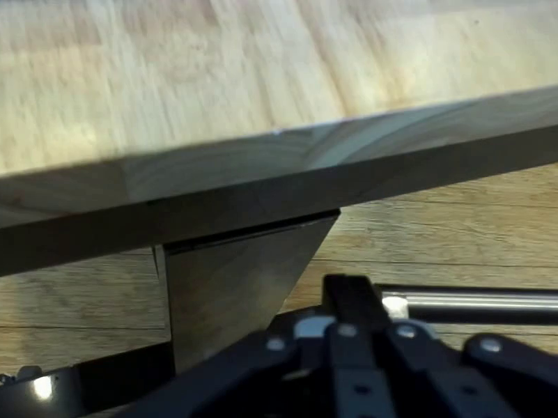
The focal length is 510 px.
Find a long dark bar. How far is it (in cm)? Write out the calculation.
Pixel: (462, 305)
Endpoints: (535, 324), (536, 290)
Size in pixels = √((536 - 535)² + (324 - 290)²) = 34 px
True size ≈ 1.5 cm
Depth = focal length · true size / size in pixels = 510 · 1.5 / 34 = 22.5 cm
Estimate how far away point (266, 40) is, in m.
0.17
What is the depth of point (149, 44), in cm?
16.3
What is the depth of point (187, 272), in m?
0.28
